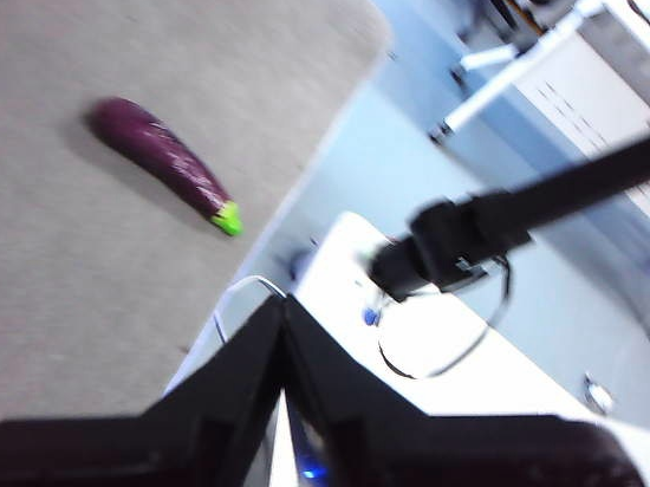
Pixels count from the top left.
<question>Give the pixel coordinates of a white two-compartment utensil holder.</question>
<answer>I can't answer that: there isn't a white two-compartment utensil holder in the photo.</answer>
<question>Tell me the along-axis distance from the gripper's tips to the purple eggplant. Tell me briefly.</question>
<answer>36.3 cm in the pointing direction.</answer>
